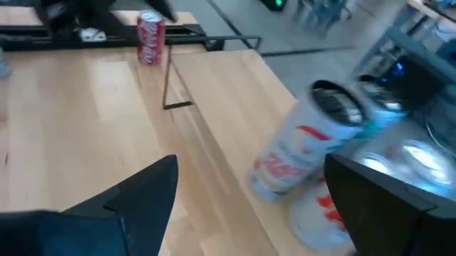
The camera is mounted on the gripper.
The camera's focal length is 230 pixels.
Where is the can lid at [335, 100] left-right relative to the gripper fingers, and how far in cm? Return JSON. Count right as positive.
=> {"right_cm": 8.7}
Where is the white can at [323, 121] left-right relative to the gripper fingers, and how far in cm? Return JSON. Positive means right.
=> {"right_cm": 7.2}
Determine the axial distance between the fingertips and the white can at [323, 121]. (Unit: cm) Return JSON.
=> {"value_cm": 8.9}
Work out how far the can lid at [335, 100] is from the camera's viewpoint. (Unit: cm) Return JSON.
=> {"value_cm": 20.7}
